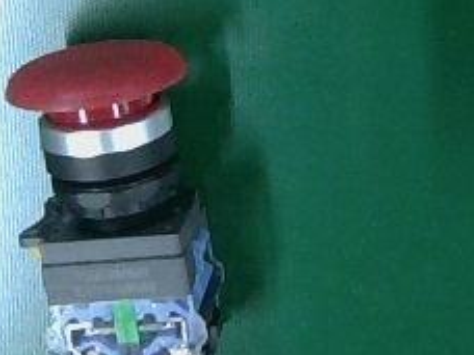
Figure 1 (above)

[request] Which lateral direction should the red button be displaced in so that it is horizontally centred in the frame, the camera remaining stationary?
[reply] Right
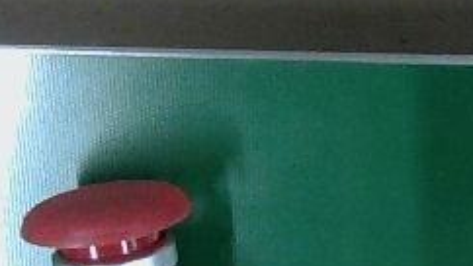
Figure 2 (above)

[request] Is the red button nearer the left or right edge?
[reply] Left
